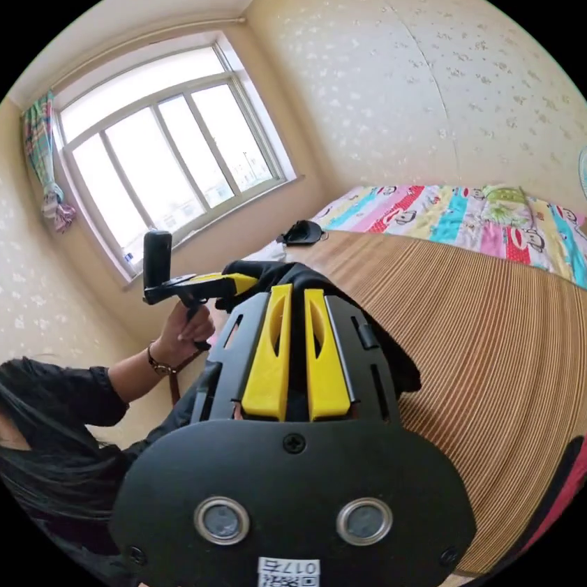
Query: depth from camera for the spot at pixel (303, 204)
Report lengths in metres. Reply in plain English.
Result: Somewhere near 1.7 m.
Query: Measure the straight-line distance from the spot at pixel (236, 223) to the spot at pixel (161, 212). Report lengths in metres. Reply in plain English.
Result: I get 0.6 m.
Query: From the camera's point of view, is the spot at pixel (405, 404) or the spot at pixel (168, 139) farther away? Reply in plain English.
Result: The spot at pixel (168, 139), by depth.
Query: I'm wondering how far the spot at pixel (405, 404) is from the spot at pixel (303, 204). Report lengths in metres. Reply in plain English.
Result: The distance is about 1.8 m.
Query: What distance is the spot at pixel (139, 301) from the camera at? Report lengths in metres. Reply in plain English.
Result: It's about 1.2 m away.
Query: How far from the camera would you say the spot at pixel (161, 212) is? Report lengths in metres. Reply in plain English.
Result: The depth is 1.3 m.
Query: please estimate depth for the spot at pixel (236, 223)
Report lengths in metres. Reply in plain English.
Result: The camera is 1.5 m from the spot at pixel (236, 223).
